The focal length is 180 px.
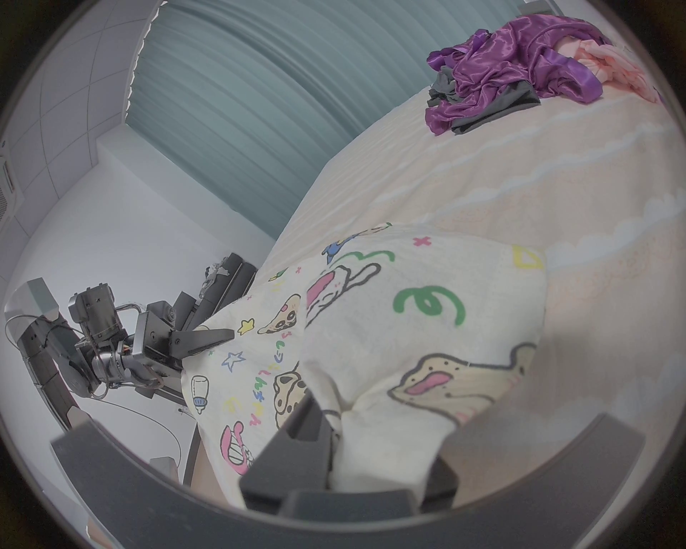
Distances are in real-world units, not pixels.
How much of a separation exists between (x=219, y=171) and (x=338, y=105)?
1348 mm

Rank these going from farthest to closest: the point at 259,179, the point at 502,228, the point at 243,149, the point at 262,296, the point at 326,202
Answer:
1. the point at 259,179
2. the point at 243,149
3. the point at 326,202
4. the point at 262,296
5. the point at 502,228

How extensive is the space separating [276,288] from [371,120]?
1435mm

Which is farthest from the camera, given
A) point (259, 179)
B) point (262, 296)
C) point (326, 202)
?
point (259, 179)

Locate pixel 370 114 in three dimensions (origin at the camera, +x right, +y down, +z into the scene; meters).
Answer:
(0.196, -1.127, 1.039)

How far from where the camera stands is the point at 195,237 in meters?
1.620

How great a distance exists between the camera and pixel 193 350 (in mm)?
148

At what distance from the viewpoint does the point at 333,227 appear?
12.01 inches

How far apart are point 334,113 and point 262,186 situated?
1016mm

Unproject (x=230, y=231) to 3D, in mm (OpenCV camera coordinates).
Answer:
(-1225, -477, 1803)

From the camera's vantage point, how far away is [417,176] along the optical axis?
20.5cm

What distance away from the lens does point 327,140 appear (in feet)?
4.144

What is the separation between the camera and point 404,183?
21.7 cm

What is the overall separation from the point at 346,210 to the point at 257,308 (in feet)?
0.704

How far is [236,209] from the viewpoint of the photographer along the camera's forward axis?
191.3cm

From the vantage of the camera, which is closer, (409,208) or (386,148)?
(409,208)

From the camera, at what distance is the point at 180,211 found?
1.431 m

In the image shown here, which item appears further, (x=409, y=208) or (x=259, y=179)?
(x=259, y=179)

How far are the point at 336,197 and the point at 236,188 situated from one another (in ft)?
6.099

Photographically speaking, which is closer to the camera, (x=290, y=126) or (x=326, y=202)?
(x=326, y=202)

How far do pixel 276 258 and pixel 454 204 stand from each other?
0.458m

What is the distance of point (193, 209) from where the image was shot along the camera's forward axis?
153.5 cm

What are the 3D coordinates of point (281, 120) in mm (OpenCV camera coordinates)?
(-479, -1219, 1156)
